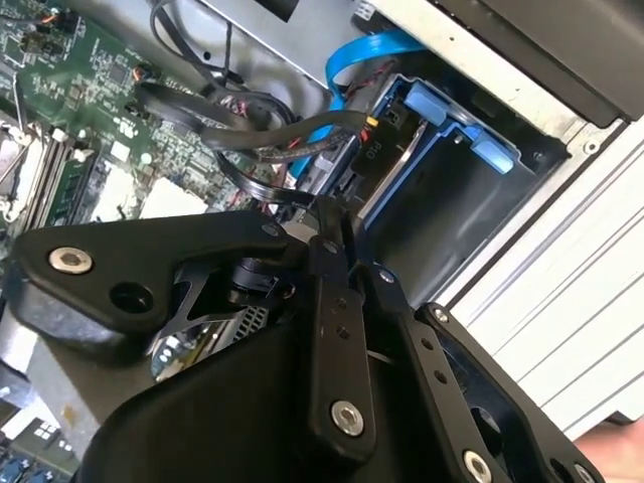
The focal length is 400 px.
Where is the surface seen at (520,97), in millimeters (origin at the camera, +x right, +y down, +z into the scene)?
(68, -49, 135)

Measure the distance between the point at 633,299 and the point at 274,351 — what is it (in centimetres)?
35.3

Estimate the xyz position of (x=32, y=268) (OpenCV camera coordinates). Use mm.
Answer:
(-47, 5, 65)

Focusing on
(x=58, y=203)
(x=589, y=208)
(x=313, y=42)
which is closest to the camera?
(x=313, y=42)

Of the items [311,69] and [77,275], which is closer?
[77,275]

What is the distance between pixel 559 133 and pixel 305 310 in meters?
0.113

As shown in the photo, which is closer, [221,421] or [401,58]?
[221,421]

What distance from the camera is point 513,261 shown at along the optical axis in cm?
32.1

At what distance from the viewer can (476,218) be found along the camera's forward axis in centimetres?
18.4

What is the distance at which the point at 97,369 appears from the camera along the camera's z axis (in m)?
0.066

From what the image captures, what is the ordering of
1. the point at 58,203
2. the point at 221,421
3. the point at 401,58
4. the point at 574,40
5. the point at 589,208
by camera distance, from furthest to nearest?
the point at 58,203
the point at 589,208
the point at 401,58
the point at 574,40
the point at 221,421

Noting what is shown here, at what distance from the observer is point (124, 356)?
68 millimetres

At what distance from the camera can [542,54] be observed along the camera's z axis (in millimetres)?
129

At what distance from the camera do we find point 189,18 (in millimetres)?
288

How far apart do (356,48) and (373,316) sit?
95 mm

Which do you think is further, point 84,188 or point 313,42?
point 84,188

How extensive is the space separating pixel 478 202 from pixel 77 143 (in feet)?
0.977

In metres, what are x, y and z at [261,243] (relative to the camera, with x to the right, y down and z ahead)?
(-0.016, 0.001, 0.105)

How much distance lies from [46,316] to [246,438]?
38 millimetres

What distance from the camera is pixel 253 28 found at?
0.666 feet

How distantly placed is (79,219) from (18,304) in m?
0.323

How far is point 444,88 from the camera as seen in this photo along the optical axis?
0.500 ft

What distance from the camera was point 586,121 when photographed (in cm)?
13.5
